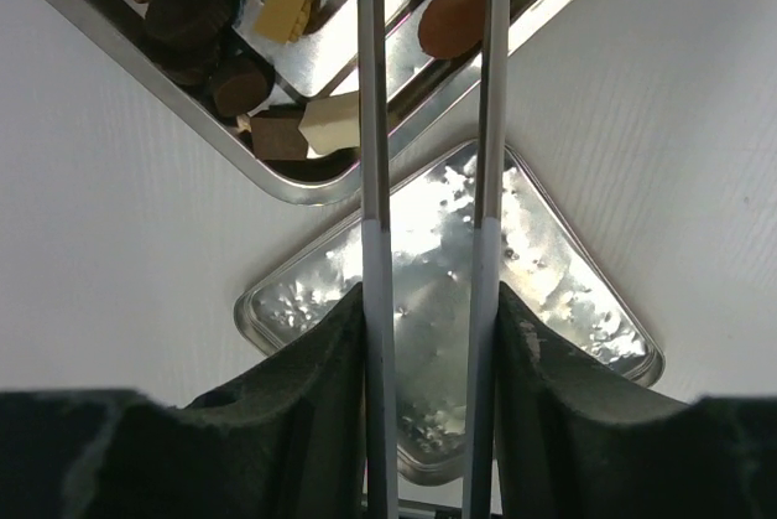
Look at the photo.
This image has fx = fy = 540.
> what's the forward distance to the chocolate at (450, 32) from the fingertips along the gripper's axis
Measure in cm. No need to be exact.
12
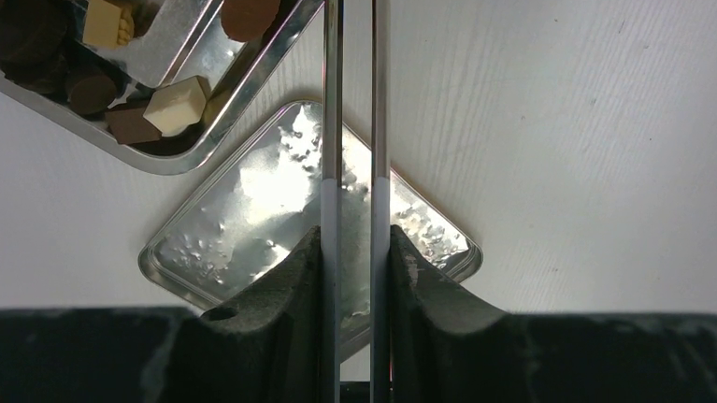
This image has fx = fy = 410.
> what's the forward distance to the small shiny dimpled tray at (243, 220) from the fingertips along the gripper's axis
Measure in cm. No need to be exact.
7
